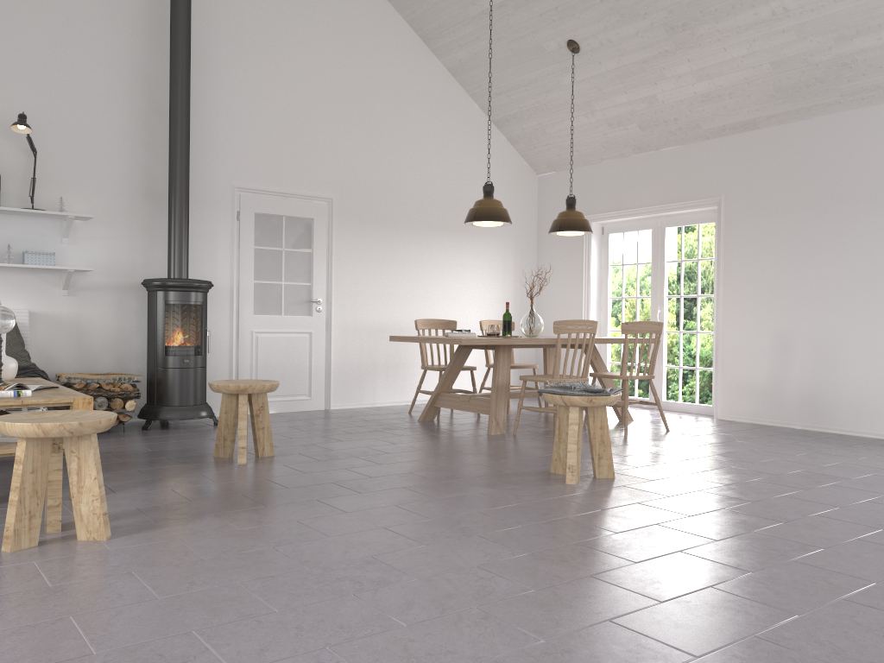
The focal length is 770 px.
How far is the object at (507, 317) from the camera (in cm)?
659.6
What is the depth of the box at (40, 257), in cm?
584.3
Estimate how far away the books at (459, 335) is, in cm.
632.9
